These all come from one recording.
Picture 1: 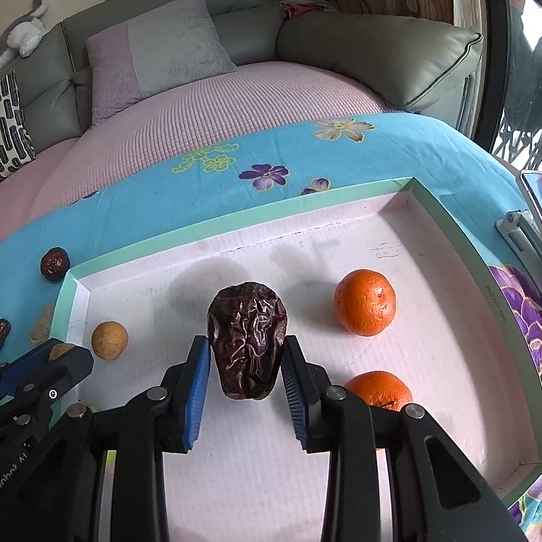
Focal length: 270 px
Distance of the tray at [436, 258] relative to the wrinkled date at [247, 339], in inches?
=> 5.9 inches
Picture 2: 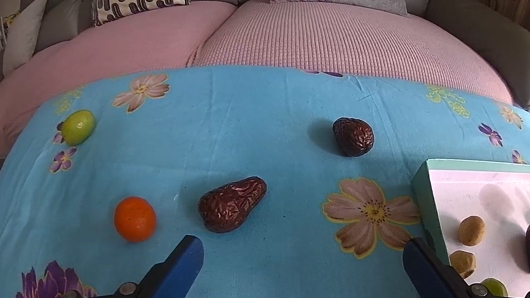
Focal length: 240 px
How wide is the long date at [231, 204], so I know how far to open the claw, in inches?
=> 1.1 inches
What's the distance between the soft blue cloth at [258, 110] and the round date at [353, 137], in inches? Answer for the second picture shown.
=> 4.1 inches
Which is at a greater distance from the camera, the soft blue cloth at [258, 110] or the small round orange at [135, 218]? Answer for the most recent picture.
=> the soft blue cloth
